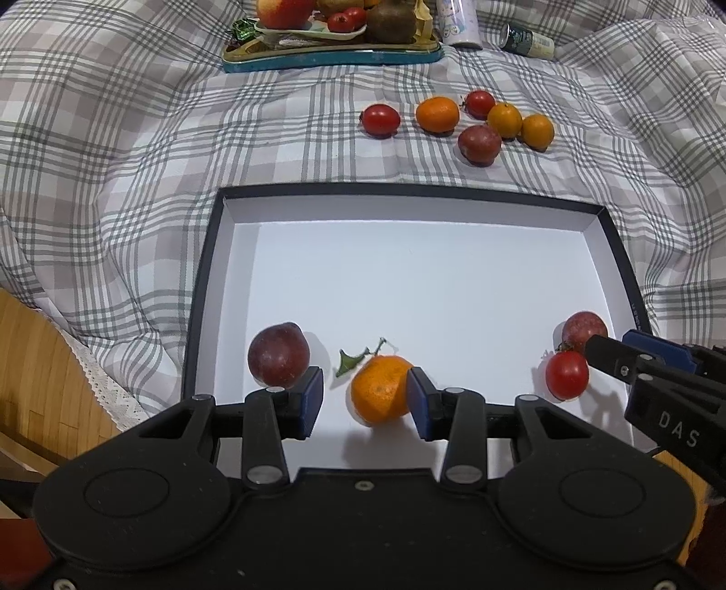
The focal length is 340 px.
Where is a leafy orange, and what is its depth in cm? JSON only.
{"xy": [379, 395], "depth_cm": 17.4}
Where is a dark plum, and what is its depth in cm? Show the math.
Location: (278, 354)
Endpoints: (247, 355), (310, 355)
Size in pixels = 310 - 247 = 63 px
True size ≈ 3.7 cm
Depth = focal length × true size / size in pixels = 340 × 3.7 / 63 = 20.0 cm
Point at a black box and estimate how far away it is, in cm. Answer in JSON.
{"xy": [612, 253], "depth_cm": 24.3}
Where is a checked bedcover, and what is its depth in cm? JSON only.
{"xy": [113, 159], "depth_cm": 29.9}
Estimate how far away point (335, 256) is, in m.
0.251
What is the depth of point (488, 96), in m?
0.313
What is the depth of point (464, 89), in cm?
36.1
